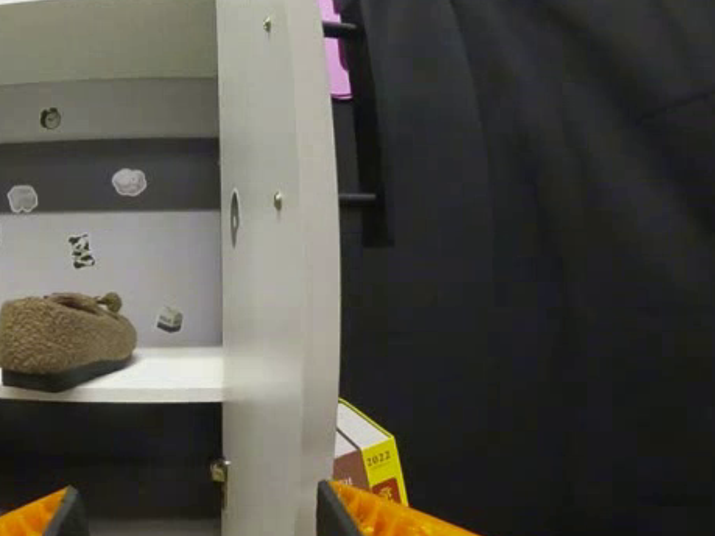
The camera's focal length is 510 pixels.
[INFO] distance point (555, 511) to the small box near (362, 472): 58.6cm
[INFO] distance point (279, 236) to point (284, 310): 3.9cm
[INFO] camera-to-point (310, 276) distance: 18.9cm
[INFO] distance between point (527, 144) and point (429, 232): 30.1cm
